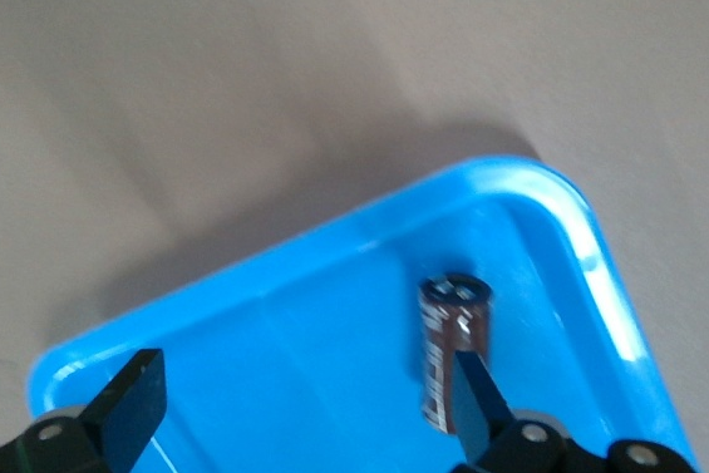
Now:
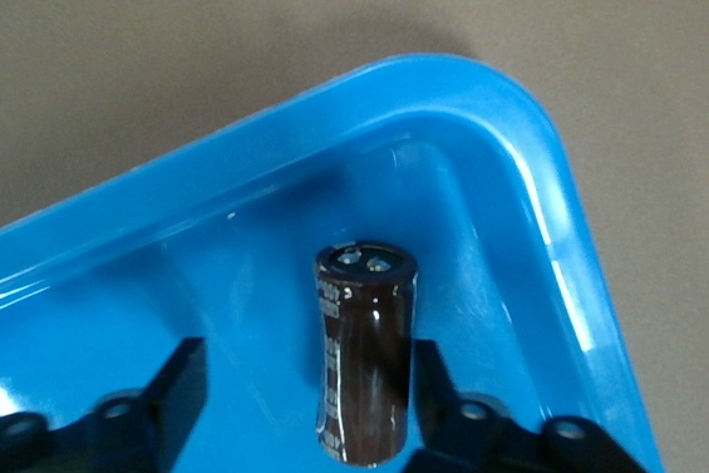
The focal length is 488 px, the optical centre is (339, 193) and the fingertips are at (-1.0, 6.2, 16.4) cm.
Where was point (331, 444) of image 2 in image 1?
[434, 419]
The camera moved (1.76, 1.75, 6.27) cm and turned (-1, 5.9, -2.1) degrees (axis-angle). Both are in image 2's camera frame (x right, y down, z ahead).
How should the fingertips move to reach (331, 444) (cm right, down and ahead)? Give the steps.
Same point in image 1: (434, 419)
Lens distortion: small
Corrected for the turn = (434, 419) rotated by (1, -5.9, 2.1) degrees = (374, 408)
Shift in x = 374 − 331 = 43 px
Pixels from centre = 374 − 339 = 35 px
Depth = (focal length × move right − pixels from centre × move ahead) / shift = (488 × 1.76 − 35 × 6.27) / 43 = (858.88 − 219.45) / 43 = 639.43 / 43 = 14.9 cm
Right of the camera = (x − centre x) × depth / focal length = (331 − 339) × 14.9 / 488 = -0.2 cm
Down from the camera = (y − centre y) × depth / focal length = (444 − 193) × 14.9 / 488 = 7.7 cm
Offset = (right, down, depth) − fingertips = (-0.2, 7.7, 14.9) − (-1.0, 6.2, 16.4) = (0.8, 1.5, -1.5) cm
Between the fingers? maybe
